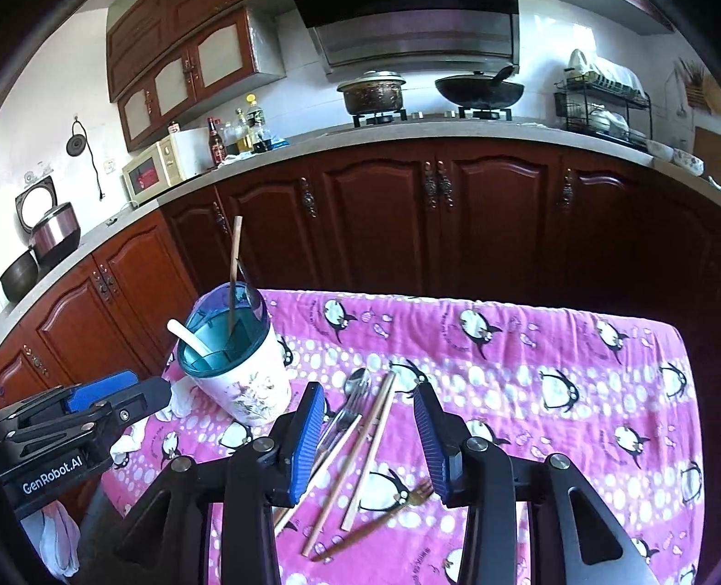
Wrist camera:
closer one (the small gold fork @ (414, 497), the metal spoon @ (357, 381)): the small gold fork
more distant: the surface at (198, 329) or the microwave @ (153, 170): the microwave @ (153, 170)
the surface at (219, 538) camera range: 17.9 cm
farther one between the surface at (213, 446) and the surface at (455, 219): the surface at (455, 219)
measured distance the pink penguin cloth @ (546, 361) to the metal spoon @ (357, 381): 24.0 cm
